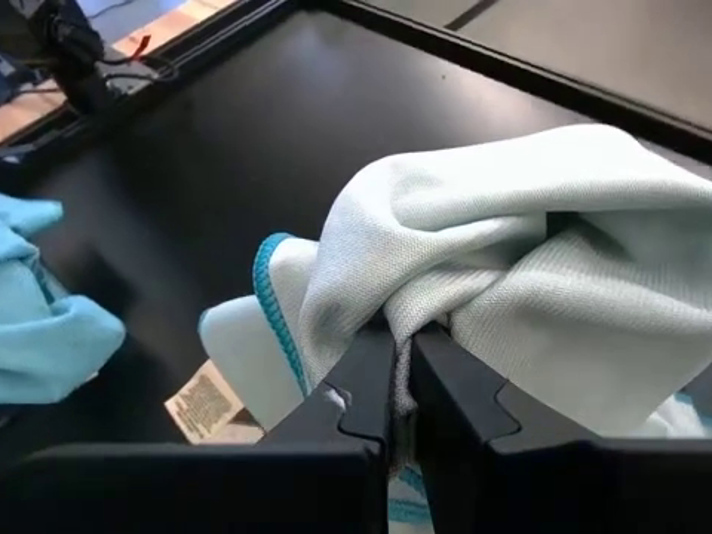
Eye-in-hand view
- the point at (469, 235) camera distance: 10 cm.
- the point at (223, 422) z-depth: 39 cm.
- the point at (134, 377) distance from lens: 43 cm.
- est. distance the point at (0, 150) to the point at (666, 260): 71 cm.
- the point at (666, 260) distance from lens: 11 cm.
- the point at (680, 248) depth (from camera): 11 cm.
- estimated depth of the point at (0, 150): 58 cm.
